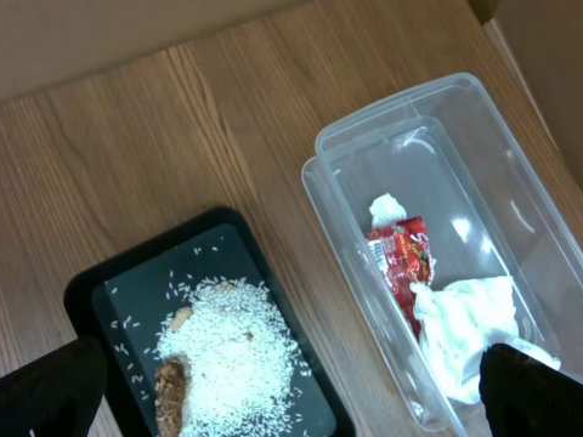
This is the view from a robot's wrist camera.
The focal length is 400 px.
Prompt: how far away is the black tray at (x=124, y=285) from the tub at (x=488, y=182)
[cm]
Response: 41.3 cm

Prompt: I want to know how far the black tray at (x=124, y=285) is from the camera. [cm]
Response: 40.7 cm

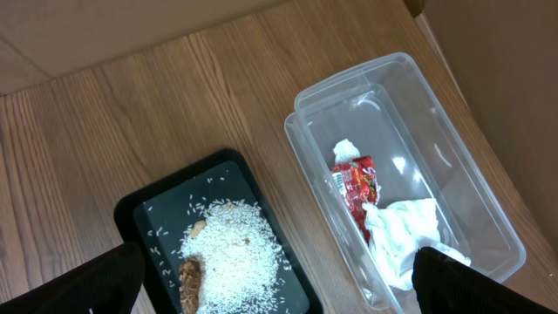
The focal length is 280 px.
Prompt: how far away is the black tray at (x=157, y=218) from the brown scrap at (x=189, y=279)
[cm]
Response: 9.6 cm

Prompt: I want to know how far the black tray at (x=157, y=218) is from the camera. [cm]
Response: 39.9 cm

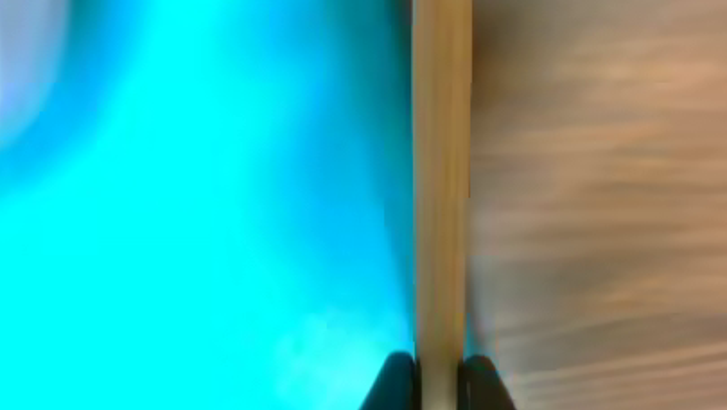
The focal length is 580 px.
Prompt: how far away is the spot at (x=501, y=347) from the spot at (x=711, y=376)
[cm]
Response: 6.1 cm

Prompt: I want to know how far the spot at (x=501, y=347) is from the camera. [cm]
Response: 15.8 cm

